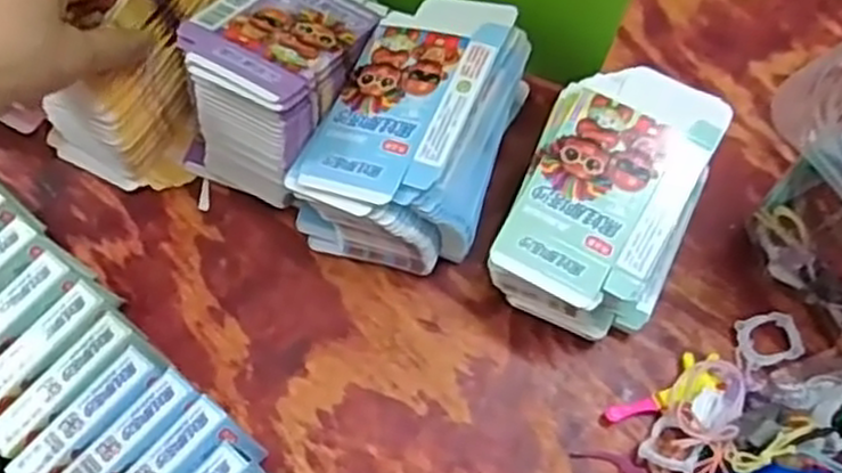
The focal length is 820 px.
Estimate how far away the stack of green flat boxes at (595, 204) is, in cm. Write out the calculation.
Edge pixels: (660, 72), (550, 324)
True size ≈ 17.0 cm
Size in the image = sqrt((660 - 550)^2 + (324 - 72)^2) = 275 px
Depth = focal length * true size / size in the image = 820 * 17.0 / 275 = 50.7 cm
